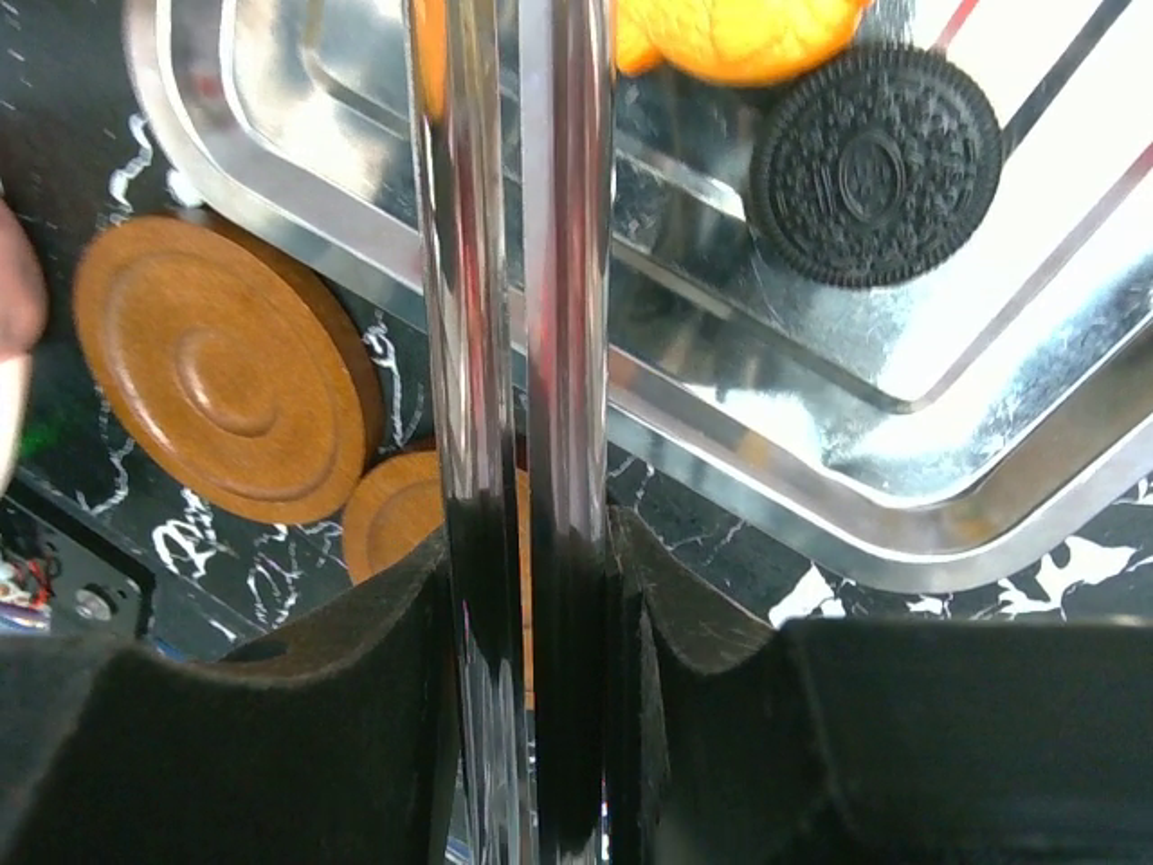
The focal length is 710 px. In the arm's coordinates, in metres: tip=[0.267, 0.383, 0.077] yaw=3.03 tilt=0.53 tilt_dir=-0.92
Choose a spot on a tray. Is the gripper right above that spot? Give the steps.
Tray: pixel (923, 431)
Going straight down, the gripper lands at: (609, 423)
Error right in the image ≈ 0.077 m
Error up in the image ≈ 0.008 m
Image right, in the arm's axes = (cos(yaw), sin(yaw)) = (cos(3.03), sin(3.03)) = (-0.994, 0.111)
Image up, in the arm's axes = (-sin(yaw), cos(yaw)) = (-0.111, -0.994)
Move = error right × image right + error up × image up = 0.077 × (-0.994, 0.111) + 0.008 × (-0.111, -0.994) = (-0.077, 0.001) m
Goal = tip + move = (0.267, 0.383) + (-0.077, 0.001) = (0.190, 0.384) m
Distance to move = √((-0.077)² + 0.001²) = 0.077 m
Lined up (within 0.02 m)? 0.077 ≥ 0.02, so no
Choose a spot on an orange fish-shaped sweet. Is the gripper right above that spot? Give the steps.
Orange fish-shaped sweet: pixel (739, 44)
Going straight down, the gripper lands at: (609, 423)
Error right in the image ≈ 0.025 m
Error up in the image ≈ 0.089 m
Image right, in the arm's axes = (cos(yaw), sin(yaw)) = (cos(3.03), sin(3.03)) = (-0.994, 0.111)
Image up, in the arm's axes = (-sin(yaw), cos(yaw)) = (-0.111, -0.994)
Move = error right × image right + error up × image up = 0.025 × (-0.994, 0.111) + 0.089 × (-0.111, -0.994) = (-0.035, -0.086) m
Goal = tip + move = (0.267, 0.383) + (-0.035, -0.086) = (0.232, 0.297) m
Distance to move = √((-0.035)² + (-0.086)²) = 0.093 m
Lined up (within 0.02 m)? 0.093 ≥ 0.02, so no
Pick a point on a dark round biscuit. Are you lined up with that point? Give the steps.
Dark round biscuit: pixel (874, 172)
Going straight down, the gripper lands at: (609, 423)
Error right in the image ≈ 0.053 m
Error up in the image ≈ 0.068 m
Image right, in the arm's axes = (cos(yaw), sin(yaw)) = (cos(3.03), sin(3.03)) = (-0.994, 0.111)
Image up, in the arm's axes = (-sin(yaw), cos(yaw)) = (-0.111, -0.994)
Move = error right × image right + error up × image up = 0.053 × (-0.994, 0.111) + 0.068 × (-0.111, -0.994) = (-0.060, -0.062) m
Goal = tip + move = (0.267, 0.383) + (-0.060, -0.062) = (0.207, 0.321) m
Distance to move = √((-0.060)² + (-0.062)²) = 0.086 m
Lined up (within 0.02 m)? 0.086 ≥ 0.02, so no
